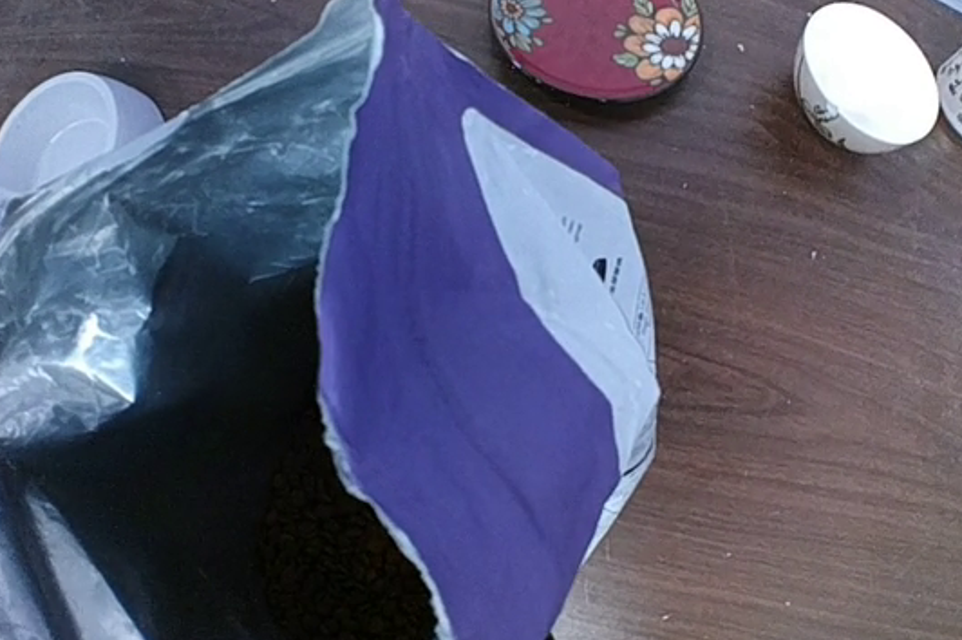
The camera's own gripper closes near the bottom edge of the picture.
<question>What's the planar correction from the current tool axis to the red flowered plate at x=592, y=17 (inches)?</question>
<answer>right 2.7 in, up 4.7 in</answer>
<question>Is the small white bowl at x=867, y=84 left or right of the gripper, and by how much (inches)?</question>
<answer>right 10.2 in</answer>
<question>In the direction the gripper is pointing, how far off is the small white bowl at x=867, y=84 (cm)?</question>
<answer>32.9 cm</answer>
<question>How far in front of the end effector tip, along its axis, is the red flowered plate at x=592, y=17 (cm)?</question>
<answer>41.3 cm</answer>
